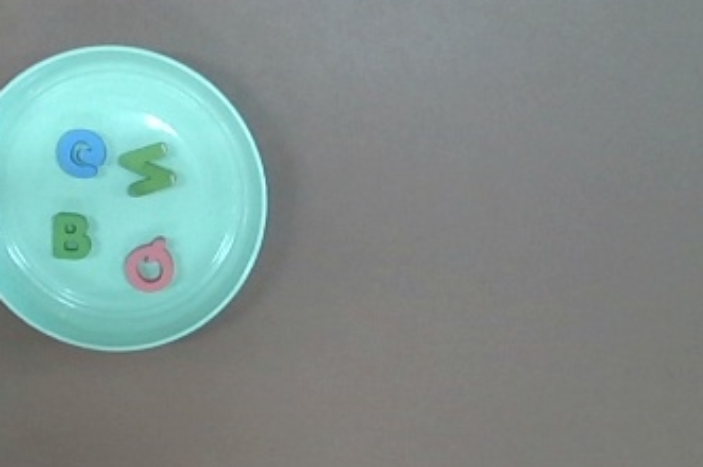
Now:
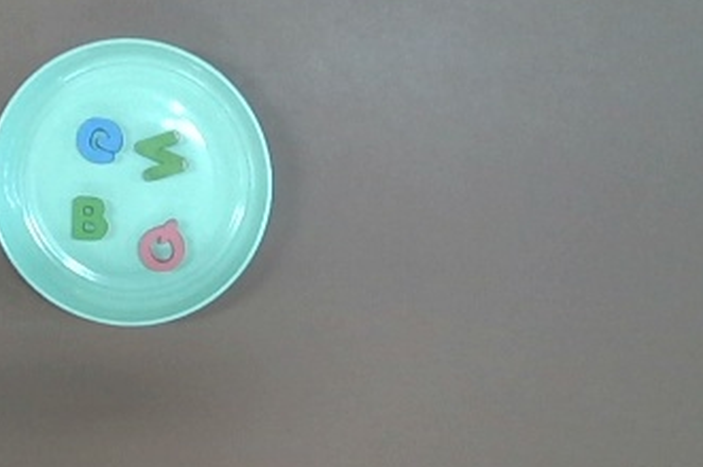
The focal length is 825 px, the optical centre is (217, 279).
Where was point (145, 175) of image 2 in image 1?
[131, 190]
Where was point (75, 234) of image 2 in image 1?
[57, 253]
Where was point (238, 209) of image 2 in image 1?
[231, 225]
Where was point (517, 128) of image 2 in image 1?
[529, 138]
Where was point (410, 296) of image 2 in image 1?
[413, 314]
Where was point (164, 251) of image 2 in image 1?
[152, 270]
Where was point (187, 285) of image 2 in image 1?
[178, 305]
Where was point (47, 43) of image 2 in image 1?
[23, 47]
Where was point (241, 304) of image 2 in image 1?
[234, 324]
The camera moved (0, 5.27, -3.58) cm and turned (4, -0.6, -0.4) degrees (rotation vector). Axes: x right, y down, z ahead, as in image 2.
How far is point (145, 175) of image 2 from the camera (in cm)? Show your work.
Match in image 1: (131, 190)
Lens distortion: small
Without the rotation = (131, 190) rotated by (-4, 0.6, 0.4) degrees = (141, 247)
Parallax in y = 247 − 175 = 72 px
Pixels from centre = 247 − 279 = -32 px
Depth = (focal length × move down − pixels from centre × move ahead) / parallax = (825 × 5.27 − (-32) × (-3.58)) / 72 = (4347.75 − 114.56) / 72 = 4233.19 / 72 = 58.8 cm
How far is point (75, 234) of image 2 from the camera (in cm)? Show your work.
Match in image 1: (57, 253)
Lens distortion: small
Without the rotation = (57, 253) rotated by (-4, 0.6, 0.4) degrees = (66, 310)
Parallax in y = 310 − 234 = 76 px
Pixels from centre = 310 − 279 = 31 px
Depth = (focal length × move down − pixels from centre × move ahead) / parallax = (825 × 5.27 − 31 × (-3.58)) / 76 = (4347.75 − (-110.98)) / 76 = 4458.73 / 76 = 58.7 cm
